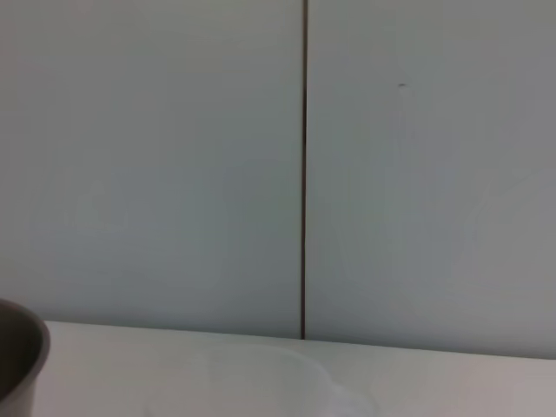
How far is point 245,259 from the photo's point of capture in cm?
46.4

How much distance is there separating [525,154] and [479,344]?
0.538ft

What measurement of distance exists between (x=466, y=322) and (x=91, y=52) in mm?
387

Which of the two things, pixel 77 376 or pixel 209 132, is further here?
pixel 209 132

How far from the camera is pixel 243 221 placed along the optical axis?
0.455m

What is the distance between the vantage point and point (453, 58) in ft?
1.297

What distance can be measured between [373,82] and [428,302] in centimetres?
18.9

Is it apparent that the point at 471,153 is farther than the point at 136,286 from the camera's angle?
No

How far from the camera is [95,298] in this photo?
1.634 feet

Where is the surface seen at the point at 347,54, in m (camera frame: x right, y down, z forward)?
(0.049, -0.120, 0.407)

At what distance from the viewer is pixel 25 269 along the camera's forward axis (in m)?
0.497

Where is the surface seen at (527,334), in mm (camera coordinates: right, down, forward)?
(204, 105, 444)

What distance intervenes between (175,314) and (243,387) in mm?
141

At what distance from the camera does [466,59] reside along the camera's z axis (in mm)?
394

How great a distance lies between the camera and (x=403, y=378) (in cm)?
38.8

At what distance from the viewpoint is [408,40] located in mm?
397

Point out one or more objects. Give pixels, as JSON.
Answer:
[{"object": "clear grain cup", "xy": [270, 382]}]
